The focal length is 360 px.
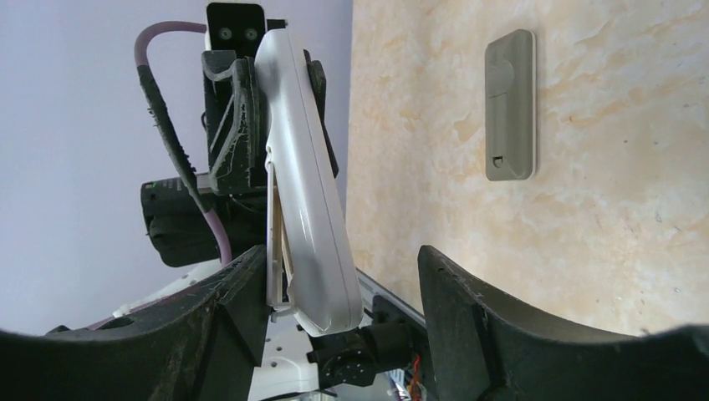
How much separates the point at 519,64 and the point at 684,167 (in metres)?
0.147

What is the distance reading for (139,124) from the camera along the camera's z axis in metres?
0.595

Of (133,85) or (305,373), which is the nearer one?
(305,373)

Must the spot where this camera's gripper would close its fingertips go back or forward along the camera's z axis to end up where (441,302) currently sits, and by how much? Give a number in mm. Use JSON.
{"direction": "back", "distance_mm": 39}

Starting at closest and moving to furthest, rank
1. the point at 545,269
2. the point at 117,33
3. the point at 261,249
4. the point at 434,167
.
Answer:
the point at 261,249
the point at 545,269
the point at 434,167
the point at 117,33

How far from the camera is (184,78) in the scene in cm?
61.3

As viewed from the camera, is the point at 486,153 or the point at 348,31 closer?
the point at 486,153

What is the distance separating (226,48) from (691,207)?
0.324m

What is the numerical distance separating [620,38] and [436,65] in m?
0.215

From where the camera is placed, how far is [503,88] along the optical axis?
1.058 feet

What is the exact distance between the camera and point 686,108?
22.0 centimetres

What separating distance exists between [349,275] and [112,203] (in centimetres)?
61.9

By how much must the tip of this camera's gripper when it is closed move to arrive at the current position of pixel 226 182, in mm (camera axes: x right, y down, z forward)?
(-65, -31, 45)

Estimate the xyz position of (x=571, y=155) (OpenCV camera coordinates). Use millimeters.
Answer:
(174, -38, 289)

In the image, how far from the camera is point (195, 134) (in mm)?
632

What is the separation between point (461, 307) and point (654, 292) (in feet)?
0.753

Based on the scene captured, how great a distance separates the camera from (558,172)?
299mm

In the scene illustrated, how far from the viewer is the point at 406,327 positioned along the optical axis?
0.494 m

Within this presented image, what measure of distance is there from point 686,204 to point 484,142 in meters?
0.180

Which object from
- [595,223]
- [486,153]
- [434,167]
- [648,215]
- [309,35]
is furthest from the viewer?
[309,35]

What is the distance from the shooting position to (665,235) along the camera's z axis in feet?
0.759

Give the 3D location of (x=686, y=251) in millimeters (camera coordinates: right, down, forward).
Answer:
(206, 30, 222)

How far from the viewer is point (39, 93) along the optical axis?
53.5cm

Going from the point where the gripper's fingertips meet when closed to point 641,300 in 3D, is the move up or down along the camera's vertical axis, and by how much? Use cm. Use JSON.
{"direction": "down", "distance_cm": 4.6}

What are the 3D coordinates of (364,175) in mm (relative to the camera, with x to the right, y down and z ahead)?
(18, -47, 633)

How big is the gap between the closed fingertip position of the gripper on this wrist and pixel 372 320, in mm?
468

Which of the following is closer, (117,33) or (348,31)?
(117,33)
